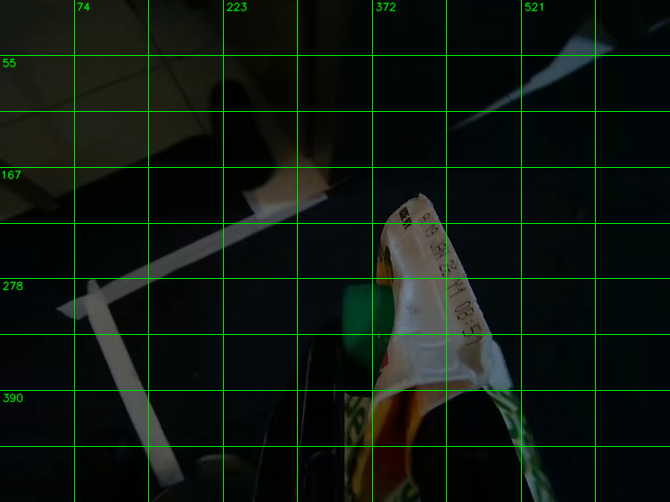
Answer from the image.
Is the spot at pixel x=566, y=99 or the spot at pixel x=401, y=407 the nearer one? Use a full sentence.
Of the spot at pixel x=566, y=99 and the spot at pixel x=401, y=407, the camera is closer to the spot at pixel x=401, y=407.
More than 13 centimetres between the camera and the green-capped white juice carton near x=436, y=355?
Nope
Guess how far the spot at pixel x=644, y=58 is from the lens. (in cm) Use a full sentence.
The camera is separated from the spot at pixel x=644, y=58 by 92.0 centimetres.
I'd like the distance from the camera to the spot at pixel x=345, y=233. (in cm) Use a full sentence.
The z-distance from the camera to the spot at pixel x=345, y=233 is 74.3 centimetres.
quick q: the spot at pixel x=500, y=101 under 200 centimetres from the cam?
Yep
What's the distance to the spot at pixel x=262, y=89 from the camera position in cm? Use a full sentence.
From the look of it, the spot at pixel x=262, y=89 is 80.6 centimetres from the camera.
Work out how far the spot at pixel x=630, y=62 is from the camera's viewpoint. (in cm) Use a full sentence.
From the viewpoint of this photo, the spot at pixel x=630, y=62 is 91.6 centimetres away.
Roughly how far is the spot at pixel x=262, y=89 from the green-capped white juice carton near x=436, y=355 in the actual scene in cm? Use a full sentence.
The actual distance between the spot at pixel x=262, y=89 and the green-capped white juice carton near x=436, y=355 is close to 81.2 centimetres.
